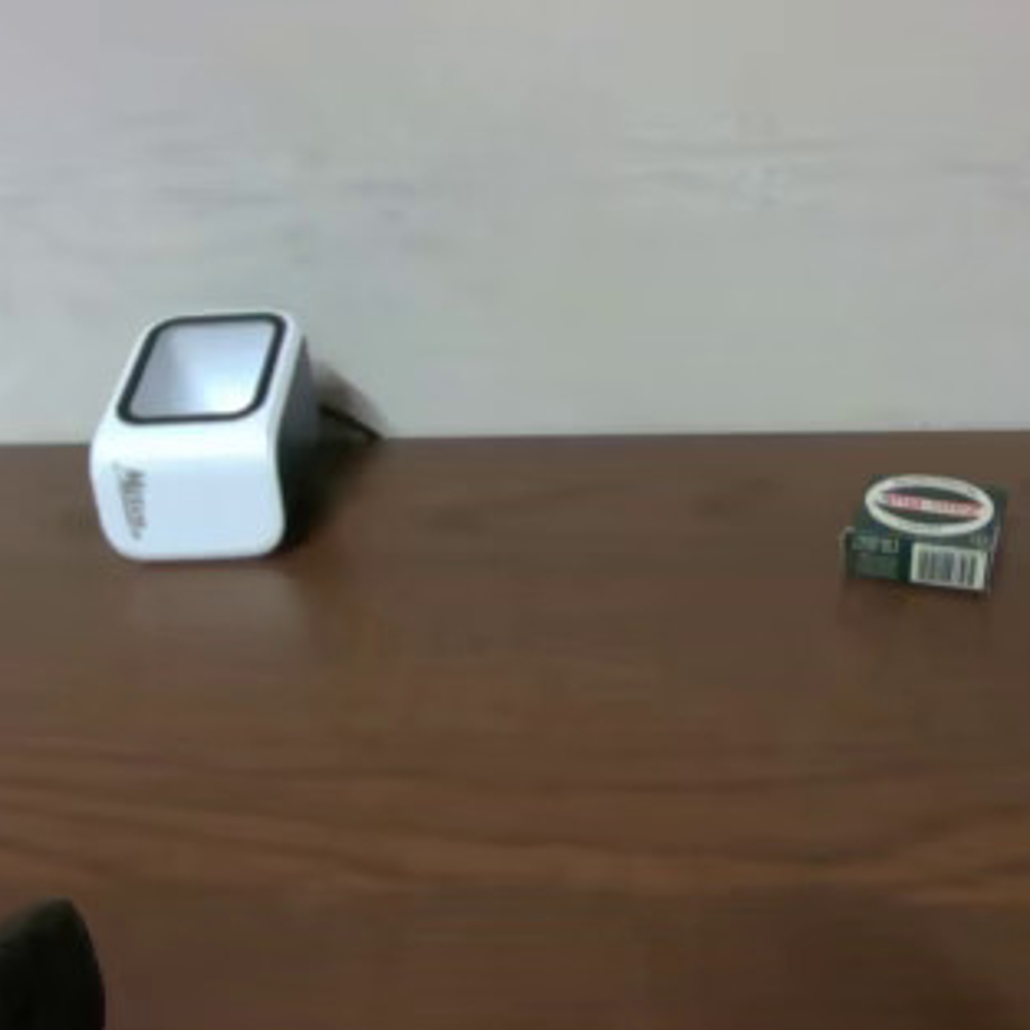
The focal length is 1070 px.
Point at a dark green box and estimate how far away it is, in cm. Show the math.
Pixel: (923, 538)
Edge pixels: (855, 521), (999, 539)
Span in the image = √((999 − 855)² + (539 − 521)²) = 145 px
Real span ≈ 6.0 cm
Distance from the camera = focal length × real span / span in the image = 1070 × 6.0 / 145 = 44.3 cm
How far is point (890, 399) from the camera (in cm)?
59.5
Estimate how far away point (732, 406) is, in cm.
60.1
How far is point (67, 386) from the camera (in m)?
0.620
